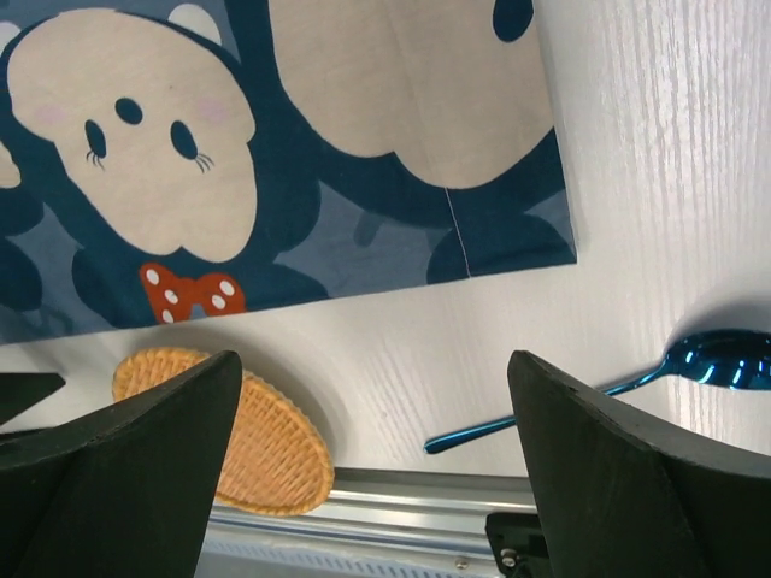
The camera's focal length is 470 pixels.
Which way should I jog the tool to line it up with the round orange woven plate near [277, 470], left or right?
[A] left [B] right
A
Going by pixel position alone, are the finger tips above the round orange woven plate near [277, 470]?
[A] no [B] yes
B
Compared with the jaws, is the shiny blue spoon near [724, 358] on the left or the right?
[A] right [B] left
A
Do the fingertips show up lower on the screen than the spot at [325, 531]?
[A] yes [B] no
B
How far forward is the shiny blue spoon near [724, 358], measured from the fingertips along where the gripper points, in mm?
26 mm.
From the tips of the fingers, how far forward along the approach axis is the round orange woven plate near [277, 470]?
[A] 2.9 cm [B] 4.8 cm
B
